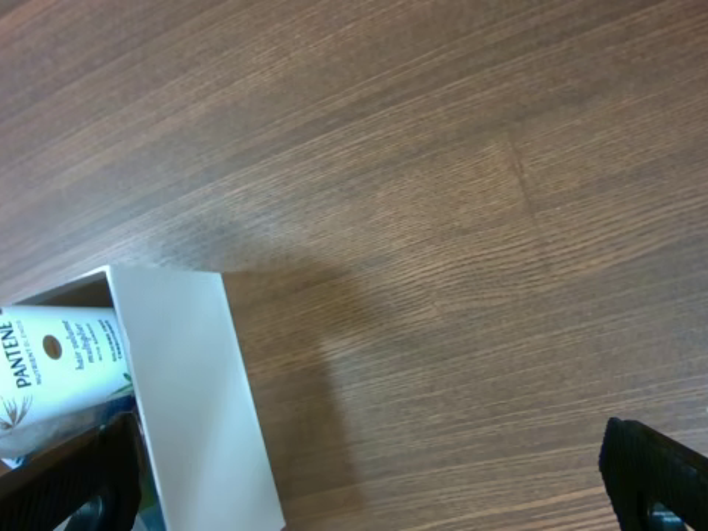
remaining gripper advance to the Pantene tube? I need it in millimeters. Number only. 95
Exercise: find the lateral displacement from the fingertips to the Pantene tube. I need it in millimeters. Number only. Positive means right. -158
